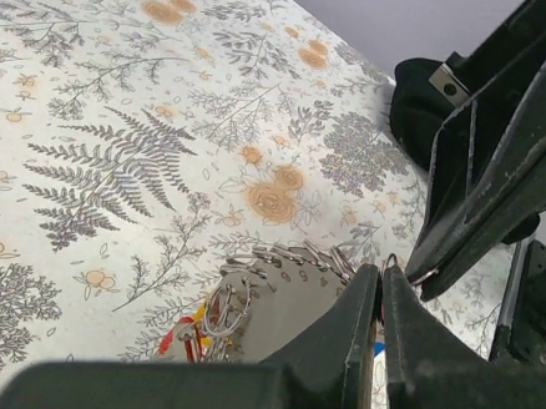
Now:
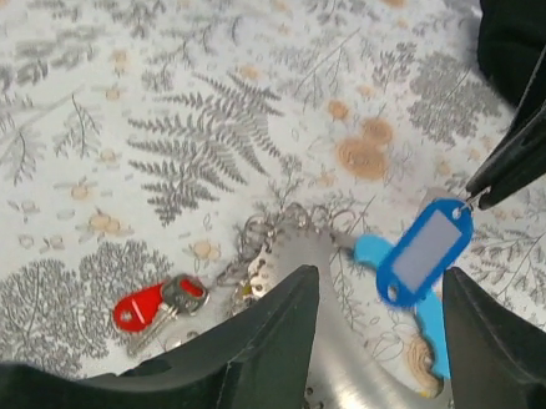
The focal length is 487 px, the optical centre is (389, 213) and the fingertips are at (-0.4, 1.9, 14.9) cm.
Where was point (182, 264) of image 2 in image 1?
[71, 291]
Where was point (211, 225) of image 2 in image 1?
[107, 254]
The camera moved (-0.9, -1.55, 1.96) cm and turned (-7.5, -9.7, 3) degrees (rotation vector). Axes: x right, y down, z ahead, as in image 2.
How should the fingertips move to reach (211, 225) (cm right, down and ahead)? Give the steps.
Match in image 1: (107, 254)
Lens distortion: small
With the camera's turn undone = (107, 254) rotated by (7.5, 9.7, -3) degrees = (210, 201)
Parallax in y = 201 − 225 = -24 px
Pixels from centre = 201 − 213 = -12 px
Depth = (focal length × move down − pixels from centre × move ahead) ÷ parallax = (487 × (-1.55) − (-12) × 1.96) ÷ (-24) = (-754.85 − (-23.52)) ÷ (-24) = -731.33 ÷ (-24) = 30.5 cm
Right of the camera = (x − centre x) × depth ÷ focal length = (211 − 389) × 30.5 ÷ 487 = -11.1 cm
Down from the camera = (y − centre y) × depth ÷ focal length = (225 − 213) × 30.5 ÷ 487 = 0.8 cm
Offset = (right, down, depth) − fingertips = (-11.1, 0.8, 30.5) − (-0.4, 1.9, 14.9) = (-10.7, -1.1, 15.6) cm
Would closing now pinch that exact spot? no
